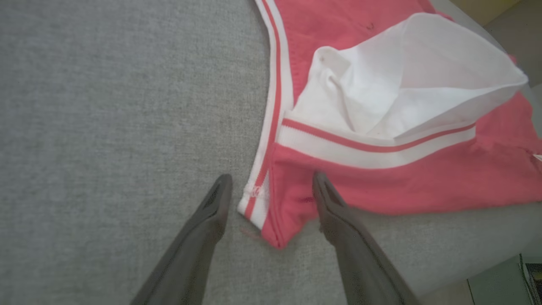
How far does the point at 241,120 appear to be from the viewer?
0.109 metres

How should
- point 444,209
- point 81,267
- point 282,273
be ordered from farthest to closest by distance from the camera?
point 444,209 → point 282,273 → point 81,267

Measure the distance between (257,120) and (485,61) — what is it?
5.41 inches

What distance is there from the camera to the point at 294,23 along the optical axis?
134mm

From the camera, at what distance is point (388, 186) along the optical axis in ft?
0.441

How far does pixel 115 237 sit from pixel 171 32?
102 millimetres

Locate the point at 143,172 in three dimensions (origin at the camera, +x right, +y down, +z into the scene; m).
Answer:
(-0.055, 0.005, 0.089)

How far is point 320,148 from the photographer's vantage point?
0.109m

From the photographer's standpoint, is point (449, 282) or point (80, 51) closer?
point (80, 51)

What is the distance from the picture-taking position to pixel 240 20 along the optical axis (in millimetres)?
125

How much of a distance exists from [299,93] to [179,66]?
6.6 centimetres

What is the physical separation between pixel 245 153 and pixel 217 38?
0.068 meters

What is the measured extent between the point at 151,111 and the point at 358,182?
0.382 ft

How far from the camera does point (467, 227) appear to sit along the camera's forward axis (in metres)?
0.177

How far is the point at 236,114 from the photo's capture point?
0.109 metres

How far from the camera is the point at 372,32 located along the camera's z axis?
17.3 centimetres

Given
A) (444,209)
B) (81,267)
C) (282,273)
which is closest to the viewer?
(81,267)

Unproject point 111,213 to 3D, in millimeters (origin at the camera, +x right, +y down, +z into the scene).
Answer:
(-64, 21, 82)

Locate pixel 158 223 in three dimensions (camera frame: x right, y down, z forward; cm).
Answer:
(-4.8, 2.6, 8.8)

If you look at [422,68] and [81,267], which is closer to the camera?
[81,267]

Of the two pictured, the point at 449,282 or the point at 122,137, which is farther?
the point at 449,282

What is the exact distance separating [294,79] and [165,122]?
0.076 m

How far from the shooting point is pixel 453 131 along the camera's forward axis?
14.4cm
